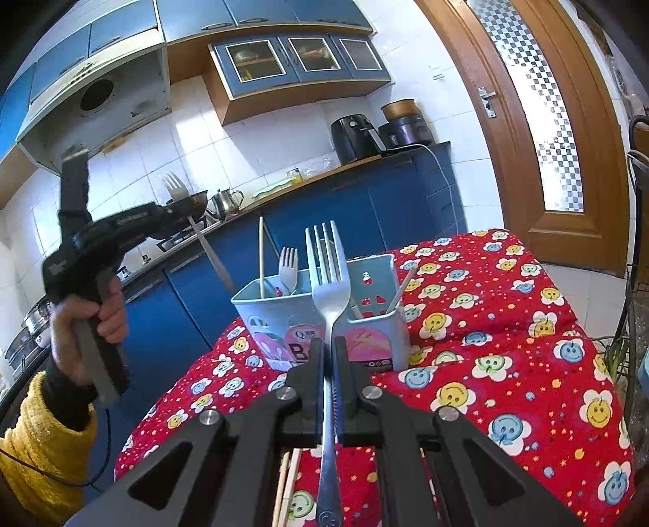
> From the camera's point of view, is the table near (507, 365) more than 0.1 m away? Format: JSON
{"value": true}
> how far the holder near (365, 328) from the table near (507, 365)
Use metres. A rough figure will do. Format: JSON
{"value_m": 0.14}
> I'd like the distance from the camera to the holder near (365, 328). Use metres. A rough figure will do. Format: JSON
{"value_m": 0.23}
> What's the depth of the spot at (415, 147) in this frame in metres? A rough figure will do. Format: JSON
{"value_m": 1.18}
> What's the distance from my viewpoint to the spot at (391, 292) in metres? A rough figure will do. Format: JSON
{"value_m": 0.27}
